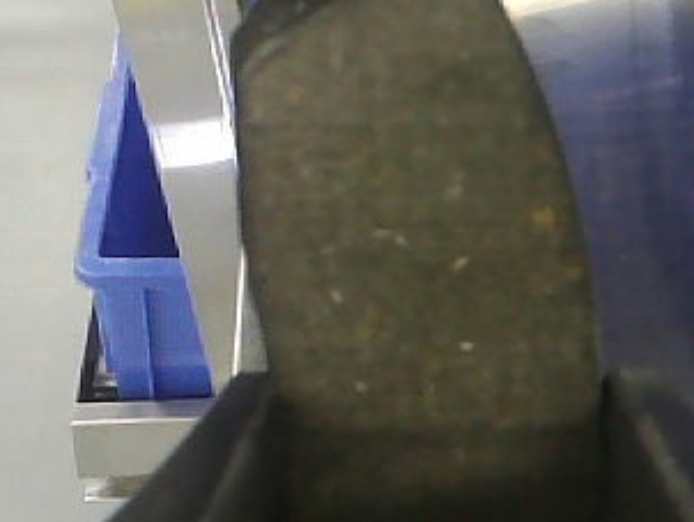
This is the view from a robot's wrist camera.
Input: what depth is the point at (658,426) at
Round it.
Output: Around 4 inches.
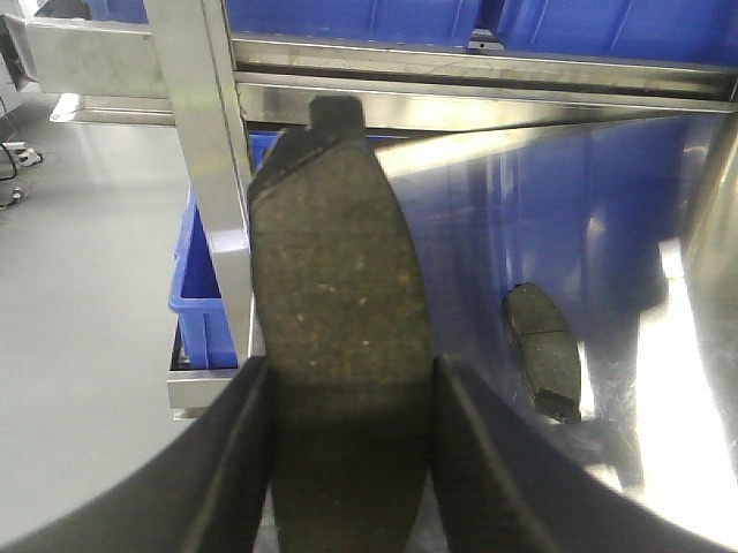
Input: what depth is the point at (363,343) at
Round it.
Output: Around 4 inches.
